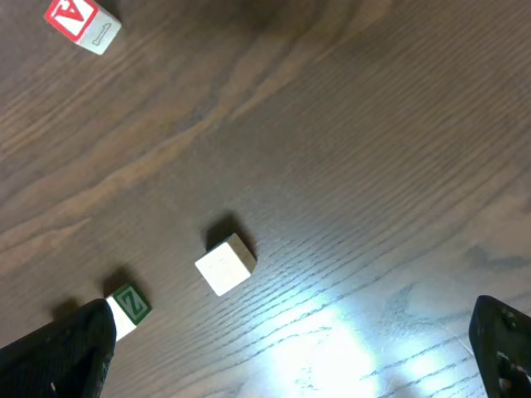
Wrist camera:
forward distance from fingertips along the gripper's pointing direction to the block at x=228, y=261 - 6 inches
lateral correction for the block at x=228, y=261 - Left
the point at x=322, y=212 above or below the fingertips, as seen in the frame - Above
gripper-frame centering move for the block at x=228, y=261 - Left by 2 inches / down by 3 inches
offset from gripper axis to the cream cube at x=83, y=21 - Left by 5 inches / up by 3 inches
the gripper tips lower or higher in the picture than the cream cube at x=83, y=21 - Lower
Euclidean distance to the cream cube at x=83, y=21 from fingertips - 10 inches
